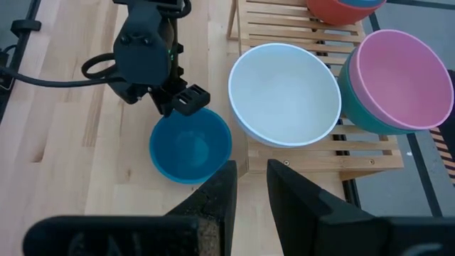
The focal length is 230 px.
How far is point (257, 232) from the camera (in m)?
0.455
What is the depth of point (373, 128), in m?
0.320
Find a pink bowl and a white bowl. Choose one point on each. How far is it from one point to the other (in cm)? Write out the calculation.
Pink bowl: at (402, 67), depth: about 35.2 cm
White bowl: at (285, 92), depth: about 34.8 cm
Gap across the image: about 18.6 cm
Depth gap = 35.2 - 34.8 = 0.4 cm
Distance = sqrt(gap across the image^2 + depth gap^2) = sqrt(18.6^2 + 0.4^2) = 18.6 cm
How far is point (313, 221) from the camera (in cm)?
6.0
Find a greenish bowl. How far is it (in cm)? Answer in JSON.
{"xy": [355, 107], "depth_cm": 31.4}
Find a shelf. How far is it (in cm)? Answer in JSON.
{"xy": [274, 20], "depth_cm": 43.8}
